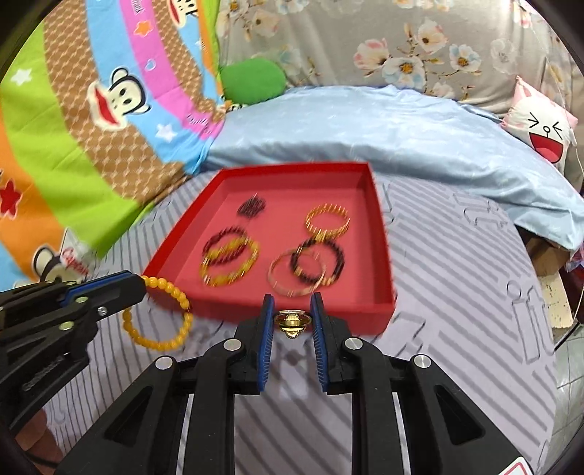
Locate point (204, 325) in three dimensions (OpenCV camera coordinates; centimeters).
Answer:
(-9.1, 8.0, 20.8)

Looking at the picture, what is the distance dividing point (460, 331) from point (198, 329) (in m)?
0.26

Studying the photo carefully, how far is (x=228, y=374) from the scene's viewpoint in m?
0.07

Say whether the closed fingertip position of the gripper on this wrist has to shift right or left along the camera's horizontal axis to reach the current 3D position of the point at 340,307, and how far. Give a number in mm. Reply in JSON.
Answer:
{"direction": "right", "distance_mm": 31}

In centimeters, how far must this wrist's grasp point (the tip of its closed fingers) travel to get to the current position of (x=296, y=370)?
7.8

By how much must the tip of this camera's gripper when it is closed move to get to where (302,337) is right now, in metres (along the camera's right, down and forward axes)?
(0.007, 0.044, 0.059)

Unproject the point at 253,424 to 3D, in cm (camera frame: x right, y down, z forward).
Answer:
(-3.2, 14.3, 13.8)

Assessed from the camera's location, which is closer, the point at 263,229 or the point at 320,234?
the point at 320,234

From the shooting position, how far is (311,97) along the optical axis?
2.785ft

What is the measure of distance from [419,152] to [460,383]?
0.40 meters

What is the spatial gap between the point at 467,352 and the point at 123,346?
36.5 cm

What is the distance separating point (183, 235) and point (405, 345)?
281 mm

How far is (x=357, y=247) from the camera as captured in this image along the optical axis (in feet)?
0.83

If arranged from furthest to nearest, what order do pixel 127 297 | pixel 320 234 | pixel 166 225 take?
pixel 166 225
pixel 320 234
pixel 127 297

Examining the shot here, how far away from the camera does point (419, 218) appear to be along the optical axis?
0.28m

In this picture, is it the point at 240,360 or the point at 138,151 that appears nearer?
the point at 240,360

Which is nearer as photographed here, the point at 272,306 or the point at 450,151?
the point at 272,306

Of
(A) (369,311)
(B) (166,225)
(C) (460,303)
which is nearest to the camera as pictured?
(A) (369,311)

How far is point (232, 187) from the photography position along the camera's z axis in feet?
1.22

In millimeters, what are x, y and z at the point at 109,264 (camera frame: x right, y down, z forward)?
(-318, 32, 295)

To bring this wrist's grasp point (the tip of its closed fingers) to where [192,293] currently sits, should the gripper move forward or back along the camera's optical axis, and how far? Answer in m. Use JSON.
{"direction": "forward", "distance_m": 0.046}

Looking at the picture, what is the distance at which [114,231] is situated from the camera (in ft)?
1.10

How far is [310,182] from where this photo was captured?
34.5cm

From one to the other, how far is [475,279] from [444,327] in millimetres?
78

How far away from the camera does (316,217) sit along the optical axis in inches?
11.93

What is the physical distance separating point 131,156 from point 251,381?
547 millimetres

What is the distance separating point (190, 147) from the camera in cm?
50.3
